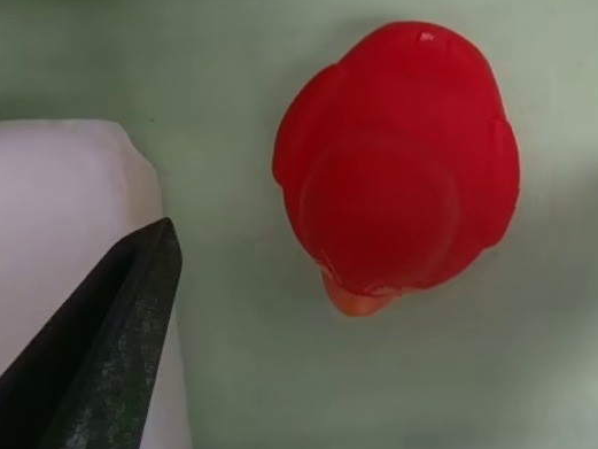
<question>The small red fruit @ (396, 161) and the spot at (301, 355): which one is nearer to the camera?</question>
<answer>the small red fruit @ (396, 161)</answer>
<question>Estimate how far from the lens the spot at (78, 78) is.</question>
<answer>6.6 inches</answer>
<question>The spot at (333, 293) and the spot at (239, 427): which is further from the camera?</question>
<answer>the spot at (239, 427)</answer>
<question>Would you say the spot at (317, 422) is behind the spot at (363, 285), depth-wise, from the camera's view? Answer yes or no.</question>
<answer>yes</answer>
<question>the depth at the spot at (425, 277)?</question>
<answer>4.9 inches</answer>
